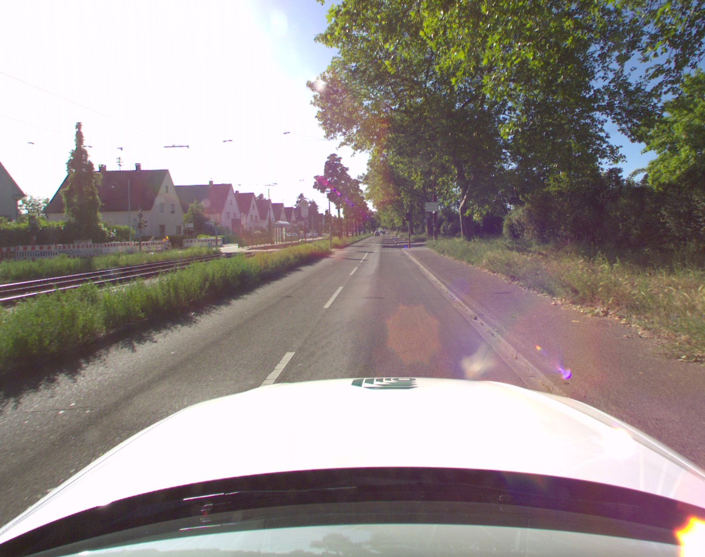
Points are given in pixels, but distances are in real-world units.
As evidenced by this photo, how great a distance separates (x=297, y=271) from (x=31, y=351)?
1070cm

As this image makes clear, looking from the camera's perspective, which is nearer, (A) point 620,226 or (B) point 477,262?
(B) point 477,262

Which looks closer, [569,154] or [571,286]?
[571,286]

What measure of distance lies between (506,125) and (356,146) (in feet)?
55.2

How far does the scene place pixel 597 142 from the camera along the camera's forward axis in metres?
16.1

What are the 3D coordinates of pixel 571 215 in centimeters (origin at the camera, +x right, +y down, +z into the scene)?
(1217, -346, 2073)

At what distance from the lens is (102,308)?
243 inches

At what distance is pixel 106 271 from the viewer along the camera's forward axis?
59.2 feet

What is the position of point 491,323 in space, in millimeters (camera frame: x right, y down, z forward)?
(2151, 668, 6053)

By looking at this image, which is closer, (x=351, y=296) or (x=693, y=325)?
(x=693, y=325)

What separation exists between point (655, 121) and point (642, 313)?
607 inches

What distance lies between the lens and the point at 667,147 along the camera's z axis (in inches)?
1468

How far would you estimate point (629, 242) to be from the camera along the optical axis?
15002 mm

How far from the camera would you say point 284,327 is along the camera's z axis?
6626mm

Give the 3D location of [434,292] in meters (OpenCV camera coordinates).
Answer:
(1.99, 0.31, 9.47)

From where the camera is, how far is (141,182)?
5496 cm

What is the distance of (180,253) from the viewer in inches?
1034

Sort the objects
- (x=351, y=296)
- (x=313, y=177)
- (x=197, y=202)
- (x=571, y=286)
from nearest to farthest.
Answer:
(x=571, y=286) → (x=351, y=296) → (x=313, y=177) → (x=197, y=202)

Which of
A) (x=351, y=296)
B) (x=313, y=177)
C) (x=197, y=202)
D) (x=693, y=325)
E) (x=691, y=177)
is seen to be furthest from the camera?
(x=197, y=202)

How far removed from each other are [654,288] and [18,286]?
17.5 metres

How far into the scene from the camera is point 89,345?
5.59 meters

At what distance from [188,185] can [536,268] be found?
8160 centimetres

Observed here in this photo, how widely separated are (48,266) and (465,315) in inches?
677
